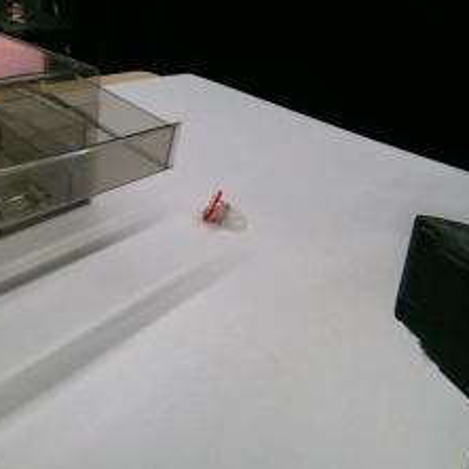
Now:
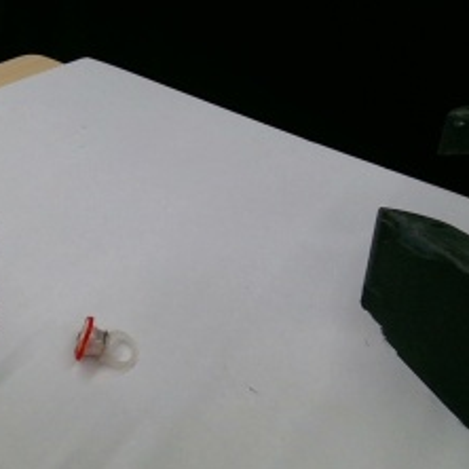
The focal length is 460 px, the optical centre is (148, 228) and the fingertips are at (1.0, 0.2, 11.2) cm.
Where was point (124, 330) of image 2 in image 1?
[239, 209]
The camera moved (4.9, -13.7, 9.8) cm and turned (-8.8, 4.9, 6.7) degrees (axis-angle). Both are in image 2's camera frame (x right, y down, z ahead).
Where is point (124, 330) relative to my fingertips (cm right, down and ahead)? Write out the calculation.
Match in image 1: (239, 209)
Lens distortion: small
Corrected for the turn = (239, 209) rotated by (8.8, -4.9, -6.7) degrees = (193, 130)
Parallax in y = 130 − 330 = -200 px
Pixels from centre = 130 − 228 = -98 px
Depth = (focal length × move down − pixels from centre × move ahead) / parallax = (460 × (-13.7) − (-98) × 9.8) / (-200) = (-6302 − (-960.4)) / (-200) = -5341.6 / (-200) = 26.7 cm
Right of the camera = (x − centre x) × depth / focal length = (124 − 148) × 26.7 / 460 = -1.4 cm
Down from the camera = (y − centre y) × depth / focal length = (330 − 228) × 26.7 / 460 = 5.9 cm
From the fingertips = (right, down, depth) − fingertips = (-1.4, 5.9, 26.7) − (1.0, 0.2, 11.2) = (-2.4, 5.7, 15.5) cm
Between the fingers? no
